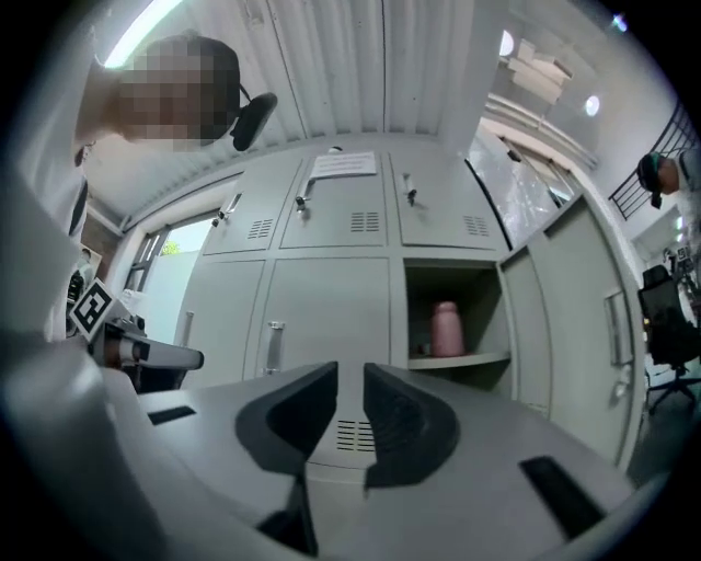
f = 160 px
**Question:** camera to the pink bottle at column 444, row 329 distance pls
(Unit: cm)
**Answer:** 36

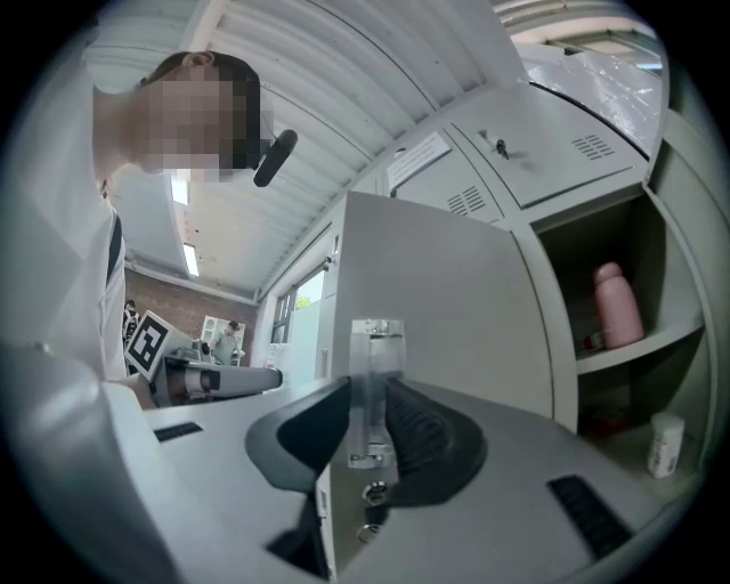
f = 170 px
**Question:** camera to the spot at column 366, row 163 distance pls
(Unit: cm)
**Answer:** 145

